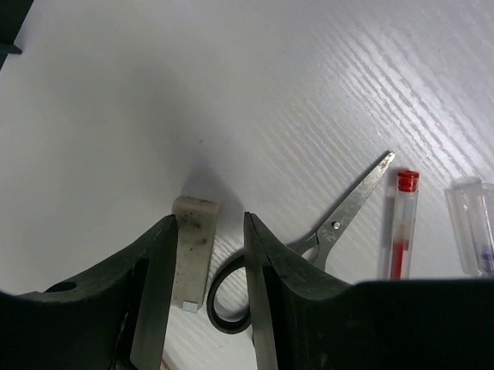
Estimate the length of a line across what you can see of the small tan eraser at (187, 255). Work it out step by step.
True span ~ 5.4 cm
Edge pixels: (179, 307), (197, 198)
Span in the image = sqrt((197 - 179)**2 + (307 - 198)**2) = 110 px
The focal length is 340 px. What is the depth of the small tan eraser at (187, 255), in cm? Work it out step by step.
Depth = focal length * true span / span in the image = 340 * 5.4 / 110 = 16.7 cm
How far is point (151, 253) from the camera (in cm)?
9.8
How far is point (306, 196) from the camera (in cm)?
15.4
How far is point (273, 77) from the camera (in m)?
0.142
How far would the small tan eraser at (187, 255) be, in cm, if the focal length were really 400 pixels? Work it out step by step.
Depth = focal length * true span / span in the image = 400 * 5.4 / 110 = 19.6 cm
